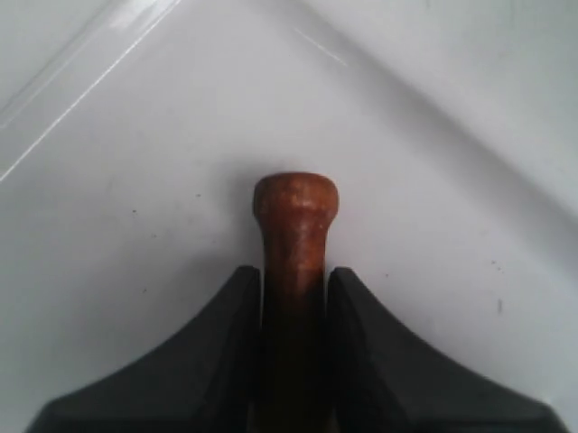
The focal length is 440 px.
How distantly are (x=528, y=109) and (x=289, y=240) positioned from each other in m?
0.094

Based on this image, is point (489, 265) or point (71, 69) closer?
point (489, 265)

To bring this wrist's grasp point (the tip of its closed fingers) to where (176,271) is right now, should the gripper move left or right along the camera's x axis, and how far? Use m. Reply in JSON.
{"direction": "left", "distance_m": 0.039}

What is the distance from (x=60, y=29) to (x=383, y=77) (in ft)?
0.427

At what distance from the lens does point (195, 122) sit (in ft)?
0.542

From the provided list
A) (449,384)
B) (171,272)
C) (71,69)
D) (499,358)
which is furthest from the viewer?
(71,69)

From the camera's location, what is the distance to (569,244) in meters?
0.134

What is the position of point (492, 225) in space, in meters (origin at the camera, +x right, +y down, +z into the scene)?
(0.064, 0.008, 0.140)

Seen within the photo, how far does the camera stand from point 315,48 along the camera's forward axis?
16.3 centimetres

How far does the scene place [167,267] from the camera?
0.153 meters

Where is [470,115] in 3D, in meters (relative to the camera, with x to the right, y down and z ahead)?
(0.061, -0.028, 0.150)

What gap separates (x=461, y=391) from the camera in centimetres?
6.0

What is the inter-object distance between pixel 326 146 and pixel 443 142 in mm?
39

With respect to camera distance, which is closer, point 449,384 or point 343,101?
point 449,384

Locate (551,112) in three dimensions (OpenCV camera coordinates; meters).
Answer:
(0.085, -0.028, 0.145)

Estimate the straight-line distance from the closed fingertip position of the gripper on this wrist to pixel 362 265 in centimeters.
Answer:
3.5

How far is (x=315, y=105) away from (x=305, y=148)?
17 millimetres

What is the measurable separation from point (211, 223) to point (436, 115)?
0.085 metres

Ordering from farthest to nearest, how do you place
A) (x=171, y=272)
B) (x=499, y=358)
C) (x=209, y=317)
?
(x=171, y=272) > (x=499, y=358) > (x=209, y=317)

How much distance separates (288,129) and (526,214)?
3.20 inches

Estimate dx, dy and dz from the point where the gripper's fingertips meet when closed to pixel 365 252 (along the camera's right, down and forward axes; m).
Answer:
(0.024, -0.016, 0.025)

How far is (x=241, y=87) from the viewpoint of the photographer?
166mm

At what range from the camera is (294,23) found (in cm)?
16.6

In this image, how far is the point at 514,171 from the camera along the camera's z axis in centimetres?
14.3

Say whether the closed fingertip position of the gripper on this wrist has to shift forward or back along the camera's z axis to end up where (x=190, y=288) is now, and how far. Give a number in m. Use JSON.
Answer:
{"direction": "forward", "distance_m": 0.029}

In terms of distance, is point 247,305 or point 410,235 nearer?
point 247,305

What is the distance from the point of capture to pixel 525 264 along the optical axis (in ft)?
0.442
